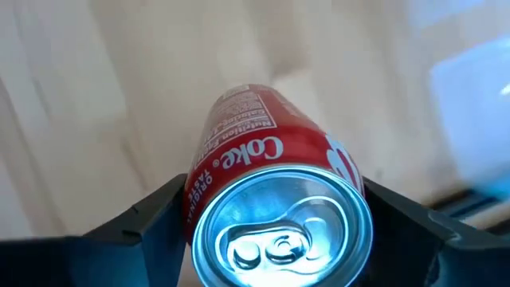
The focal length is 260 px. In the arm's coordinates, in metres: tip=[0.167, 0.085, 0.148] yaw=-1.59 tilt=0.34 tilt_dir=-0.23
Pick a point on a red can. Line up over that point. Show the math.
Red can: at (279, 215)
Going straight down, the gripper lands at: (280, 188)
Offset right in the image: about -0.006 m
Offset up in the image: about -0.002 m
Image right, in the arm's axes = (cos(yaw), sin(yaw)) = (cos(-1.59), sin(-1.59)) = (-0.019, -1.000)
Image up, in the arm's axes = (-sin(yaw), cos(yaw)) = (1.000, -0.019)
Move = offset right * image right + offset up * image up = -0.006 * (-0.019, -1.000) + (-0.002) * (1.000, -0.019) = (-0.002, 0.006) m
Target = tip + move = (0.167, 0.085) + (-0.002, 0.006) = (0.165, 0.091) m
Length of the move = sqrt((-0.002)^2 + 0.006^2) = 0.006 m
Lined up before moving (within 0.02 m)? 0.006 < 0.02, so yes
